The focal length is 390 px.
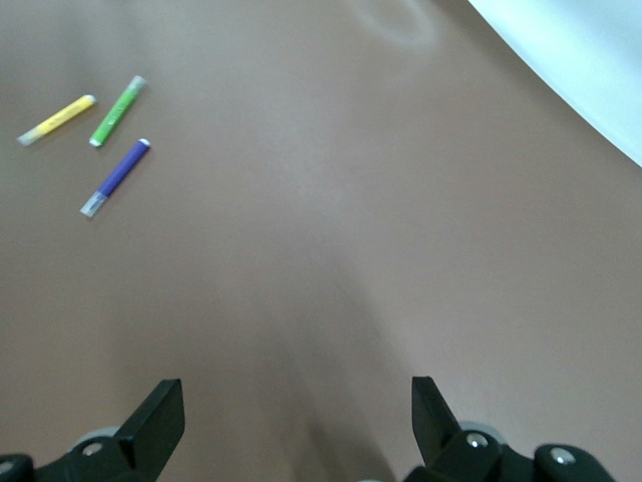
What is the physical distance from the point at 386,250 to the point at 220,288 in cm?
19.1

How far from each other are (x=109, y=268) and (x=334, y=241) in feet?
0.945

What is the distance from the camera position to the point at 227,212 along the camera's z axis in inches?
18.88

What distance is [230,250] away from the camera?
0.457 meters

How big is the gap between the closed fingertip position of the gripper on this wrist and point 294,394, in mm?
230

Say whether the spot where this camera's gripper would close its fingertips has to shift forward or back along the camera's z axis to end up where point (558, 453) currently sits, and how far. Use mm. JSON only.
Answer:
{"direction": "back", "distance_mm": 68}

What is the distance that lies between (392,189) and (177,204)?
27.5cm

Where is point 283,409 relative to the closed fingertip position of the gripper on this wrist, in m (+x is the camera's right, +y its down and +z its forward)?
(-0.028, 0.101, 0.209)

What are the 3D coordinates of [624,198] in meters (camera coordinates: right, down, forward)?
(0.297, -0.044, 0.380)

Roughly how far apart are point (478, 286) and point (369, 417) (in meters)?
0.162

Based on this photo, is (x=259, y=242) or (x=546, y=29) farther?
(x=546, y=29)

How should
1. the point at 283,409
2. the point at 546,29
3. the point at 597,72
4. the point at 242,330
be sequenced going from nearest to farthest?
1. the point at 283,409
2. the point at 242,330
3. the point at 597,72
4. the point at 546,29

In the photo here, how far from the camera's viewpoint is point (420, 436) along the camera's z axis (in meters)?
0.136

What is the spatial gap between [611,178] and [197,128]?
508 millimetres

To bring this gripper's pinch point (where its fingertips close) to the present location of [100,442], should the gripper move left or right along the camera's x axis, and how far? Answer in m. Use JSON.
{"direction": "left", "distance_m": 0.049}

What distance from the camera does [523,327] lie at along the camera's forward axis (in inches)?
13.96

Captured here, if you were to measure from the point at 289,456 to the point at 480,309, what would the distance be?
8.87 inches

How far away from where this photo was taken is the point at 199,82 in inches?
23.15

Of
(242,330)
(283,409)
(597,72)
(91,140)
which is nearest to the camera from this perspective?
(283,409)

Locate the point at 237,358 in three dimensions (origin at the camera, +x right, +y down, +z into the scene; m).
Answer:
(-0.090, 0.121, 0.402)

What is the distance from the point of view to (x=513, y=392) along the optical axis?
336 millimetres

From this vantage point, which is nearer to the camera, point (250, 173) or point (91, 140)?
point (250, 173)

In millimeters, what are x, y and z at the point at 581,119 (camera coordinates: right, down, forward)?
(284, -135, 424)

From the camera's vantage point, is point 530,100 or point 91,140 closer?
point 530,100

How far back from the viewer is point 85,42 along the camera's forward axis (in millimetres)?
702

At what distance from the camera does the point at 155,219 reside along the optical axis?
1.641 ft

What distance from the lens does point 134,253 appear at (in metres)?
0.486
